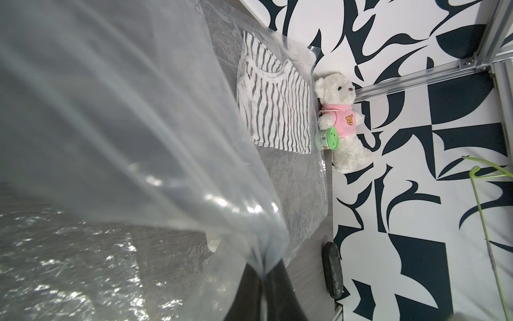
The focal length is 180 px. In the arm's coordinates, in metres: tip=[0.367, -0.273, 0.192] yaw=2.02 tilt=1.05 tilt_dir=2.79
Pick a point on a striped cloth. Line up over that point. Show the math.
Striped cloth: pixel (273, 90)
Going straight down, the gripper lands at: (140, 224)
Gap right in the picture ≈ 0.242 m
Gap up in the picture ≈ 0.246 m
Picture right, in the arm's axes = (cos(yaw), sin(yaw)) = (cos(2.02), sin(2.02)) = (-0.434, 0.901)
Picture up, in the arm's axes = (-sin(yaw), cos(yaw)) = (-0.901, -0.434)
Move = gap right × picture right + gap up × picture up = 0.242 × (-0.434, 0.901) + 0.246 × (-0.901, -0.434) = (-0.327, 0.111) m
Goal = tip + move = (0.367, -0.273) + (-0.327, 0.111) = (0.040, -0.162) m
Length of the move = √((-0.327)² + 0.111²) = 0.345 m
Already lined up (within 0.02 m)? 0.345 ≥ 0.02, so no
